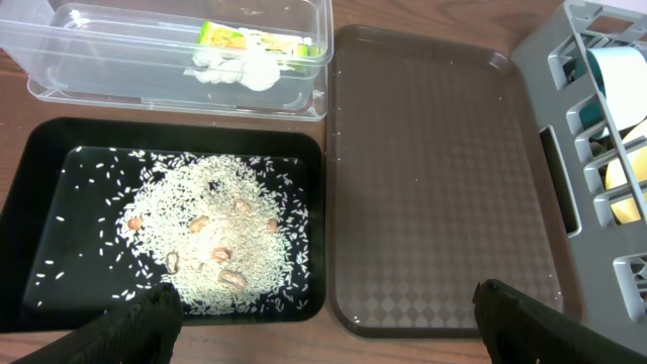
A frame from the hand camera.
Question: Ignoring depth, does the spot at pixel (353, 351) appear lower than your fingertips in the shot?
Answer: yes

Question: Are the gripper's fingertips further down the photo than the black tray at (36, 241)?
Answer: yes

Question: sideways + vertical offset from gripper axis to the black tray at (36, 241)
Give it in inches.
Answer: left 10.3, down 4.1

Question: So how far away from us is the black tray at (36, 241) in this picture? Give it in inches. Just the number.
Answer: 11.5

